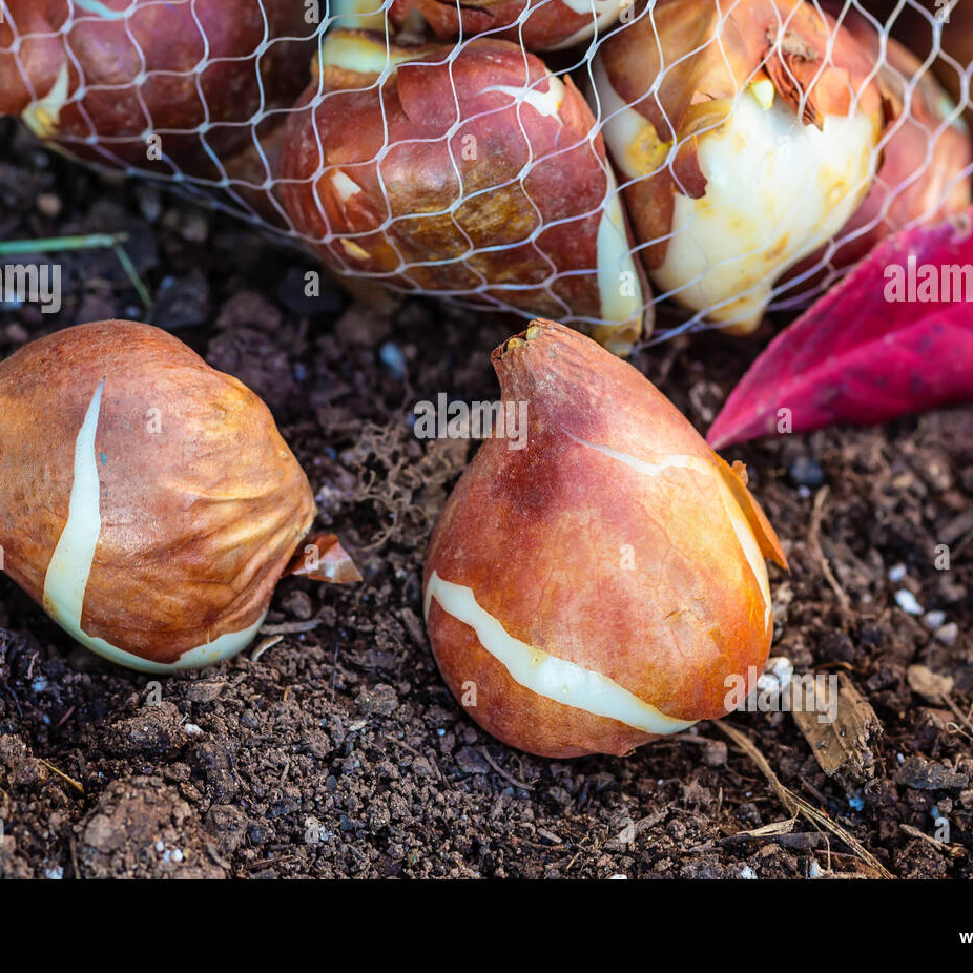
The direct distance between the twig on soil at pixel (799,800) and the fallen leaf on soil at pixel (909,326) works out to 6 centimetres.
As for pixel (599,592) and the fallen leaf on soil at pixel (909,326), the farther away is the fallen leaf on soil at pixel (909,326).
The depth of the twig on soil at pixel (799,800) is 20 centimetres.
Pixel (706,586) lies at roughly 19 centimetres from the camera.
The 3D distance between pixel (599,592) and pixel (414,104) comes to 6 centimetres.
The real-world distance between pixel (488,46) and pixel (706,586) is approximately 6 centimetres.
